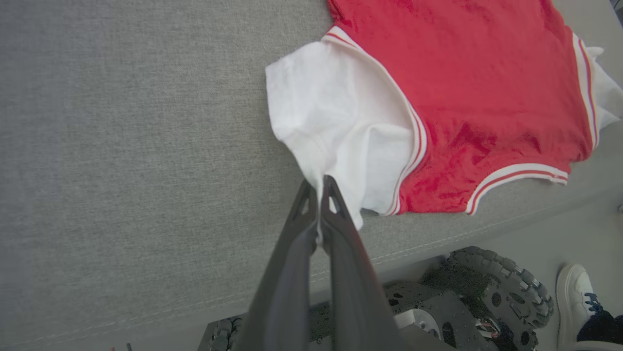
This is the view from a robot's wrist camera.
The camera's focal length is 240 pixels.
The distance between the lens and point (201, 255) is 0.149 metres.
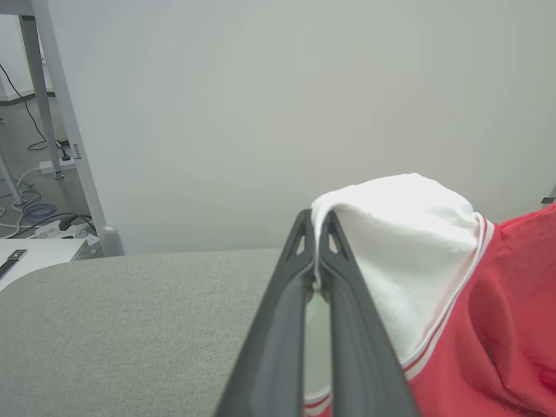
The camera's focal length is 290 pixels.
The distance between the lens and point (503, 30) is 0.501 metres.
